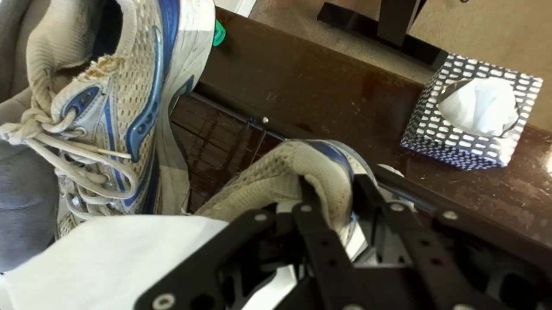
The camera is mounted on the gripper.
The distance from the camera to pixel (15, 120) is 223 millimetres.
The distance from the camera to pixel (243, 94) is 610 millimetres.
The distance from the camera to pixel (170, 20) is 218 millimetres.
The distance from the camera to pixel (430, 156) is 512 millimetres.
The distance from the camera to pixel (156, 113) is 214 millimetres.
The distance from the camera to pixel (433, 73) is 1284 millimetres.
